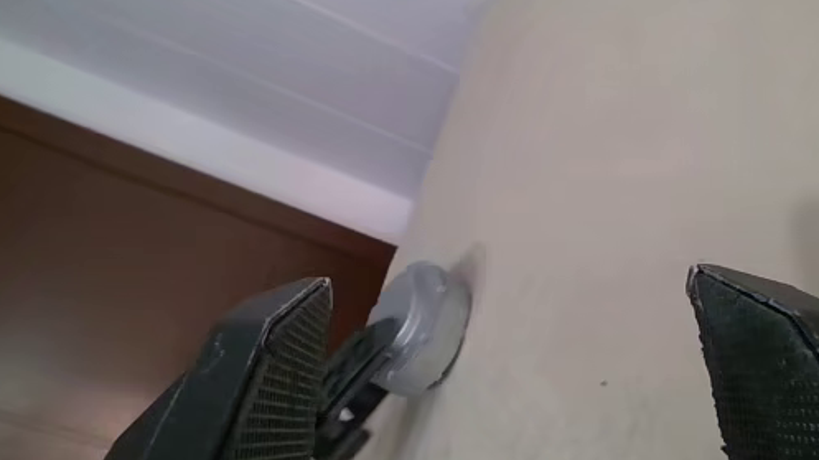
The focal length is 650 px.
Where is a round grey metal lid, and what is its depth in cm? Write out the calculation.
Location: (429, 304)
Edges: (386, 388), (444, 273)
Size in the image = sqrt((444 - 386)**2 + (388 - 273)**2) = 129 px
True size ~ 8.3 cm
Distance = focal length * true size / size in the image = 650 * 8.3 / 129 = 41.8 cm
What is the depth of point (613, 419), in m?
0.22
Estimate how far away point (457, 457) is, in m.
0.35
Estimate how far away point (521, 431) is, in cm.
28.6
